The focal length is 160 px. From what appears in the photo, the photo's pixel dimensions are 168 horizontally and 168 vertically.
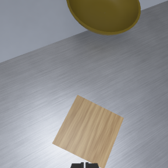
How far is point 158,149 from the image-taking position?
0.171 metres

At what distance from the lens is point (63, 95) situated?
180 mm

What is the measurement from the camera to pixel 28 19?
21.4 cm

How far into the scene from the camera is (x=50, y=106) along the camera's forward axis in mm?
173

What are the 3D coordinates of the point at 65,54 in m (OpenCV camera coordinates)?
(-0.023, -0.035, 0.201)

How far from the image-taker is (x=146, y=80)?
0.204 meters

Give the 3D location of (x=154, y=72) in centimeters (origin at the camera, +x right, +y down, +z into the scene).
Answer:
(9.4, -1.5, 21.0)

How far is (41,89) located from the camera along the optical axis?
0.179 metres

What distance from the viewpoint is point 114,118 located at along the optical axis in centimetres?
13.1

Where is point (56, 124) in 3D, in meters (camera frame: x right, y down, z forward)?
(-0.030, 0.045, 0.166)

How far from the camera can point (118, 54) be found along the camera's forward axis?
0.699 ft

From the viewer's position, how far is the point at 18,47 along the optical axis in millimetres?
196
